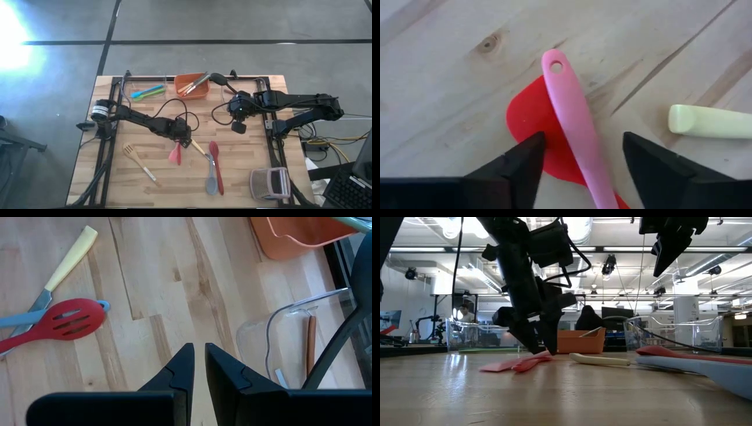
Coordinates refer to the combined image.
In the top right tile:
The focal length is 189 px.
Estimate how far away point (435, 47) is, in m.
0.108
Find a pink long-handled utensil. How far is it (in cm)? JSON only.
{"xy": [572, 125], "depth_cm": 9.0}
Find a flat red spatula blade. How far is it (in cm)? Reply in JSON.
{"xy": [528, 131], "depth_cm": 10.1}
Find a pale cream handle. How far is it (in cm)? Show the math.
Position in the image: (711, 120)
Edge pixels: (708, 137), (711, 107)
Size in pixels = √((711 − 708)² + (137 − 107)²) = 30 px
Real size ≈ 1.8 cm
Depth = focal length × real size ÷ size in pixels = 189 × 1.8 ÷ 30 = 11.3 cm
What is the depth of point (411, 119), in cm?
10.6
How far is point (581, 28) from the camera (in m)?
0.118
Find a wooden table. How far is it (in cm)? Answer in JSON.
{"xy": [449, 99], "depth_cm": 10.8}
